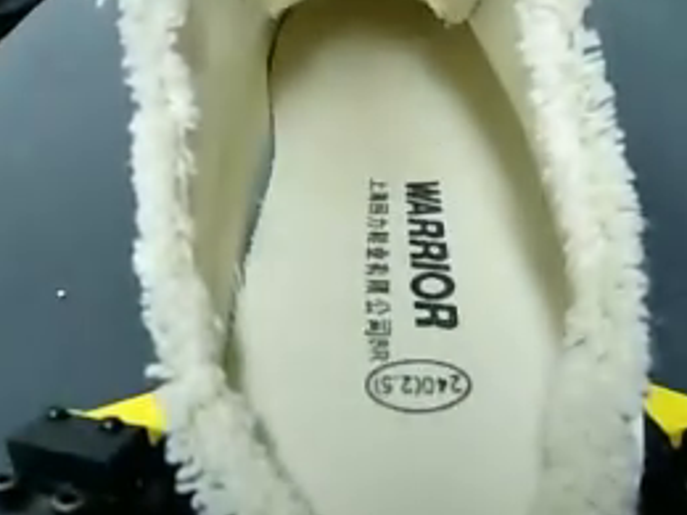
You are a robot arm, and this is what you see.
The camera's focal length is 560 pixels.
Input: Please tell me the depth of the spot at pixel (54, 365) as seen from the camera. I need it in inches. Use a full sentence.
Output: Seen from the camera, the spot at pixel (54, 365) lies at a depth of 5.4 in.
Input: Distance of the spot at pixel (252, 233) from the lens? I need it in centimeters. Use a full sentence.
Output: The range from the camera to the spot at pixel (252, 233) is 11.0 cm.
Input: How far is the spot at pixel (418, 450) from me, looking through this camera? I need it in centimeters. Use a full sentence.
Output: Measured from the camera, the spot at pixel (418, 450) is 8.0 cm away.
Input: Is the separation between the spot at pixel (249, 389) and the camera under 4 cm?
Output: no
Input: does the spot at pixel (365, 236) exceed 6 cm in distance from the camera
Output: yes
